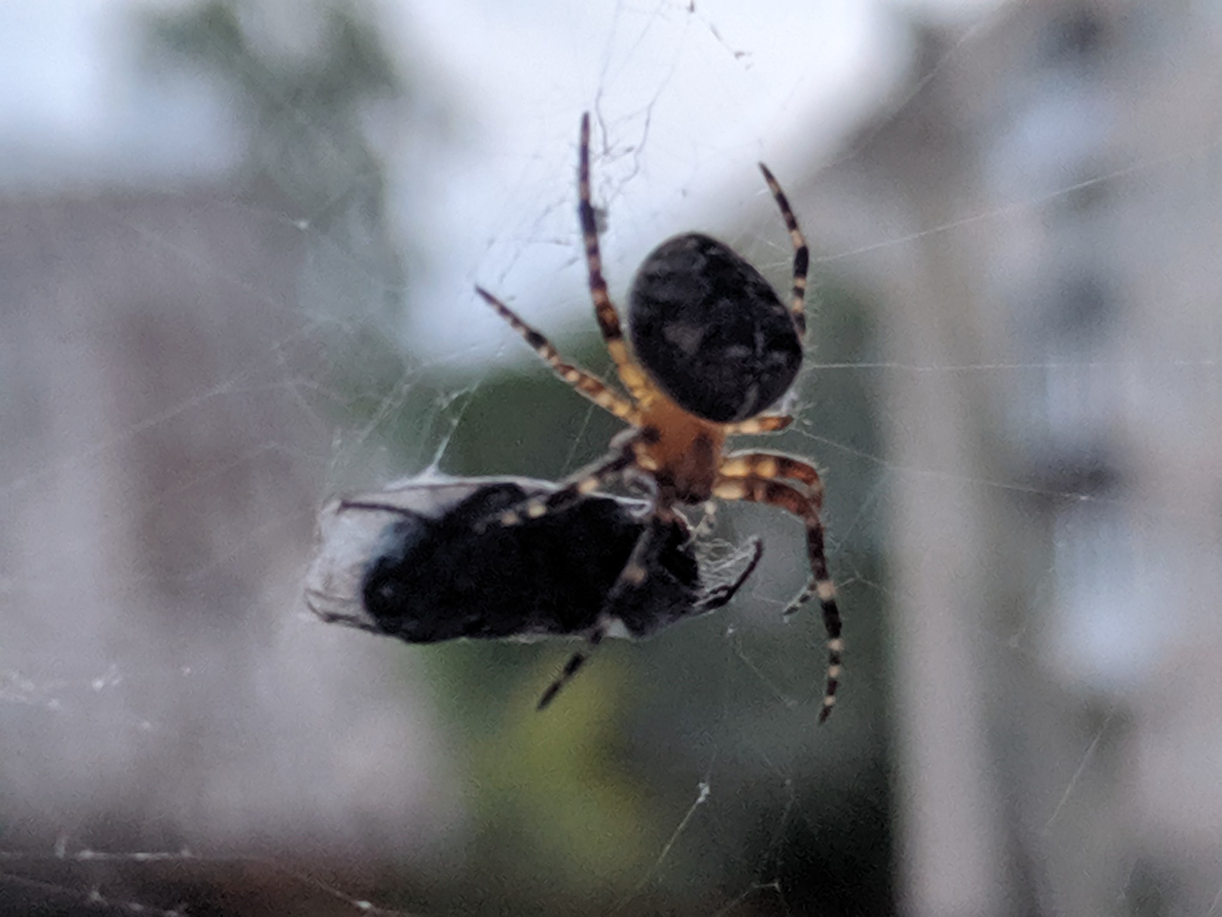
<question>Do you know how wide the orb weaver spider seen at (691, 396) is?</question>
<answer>0.5 in</answer>
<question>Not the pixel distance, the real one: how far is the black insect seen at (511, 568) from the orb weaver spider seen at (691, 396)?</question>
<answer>0.5 in</answer>
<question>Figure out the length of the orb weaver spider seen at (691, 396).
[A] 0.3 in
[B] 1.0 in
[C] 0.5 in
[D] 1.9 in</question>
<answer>B</answer>
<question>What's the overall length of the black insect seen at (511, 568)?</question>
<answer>0.6 in</answer>
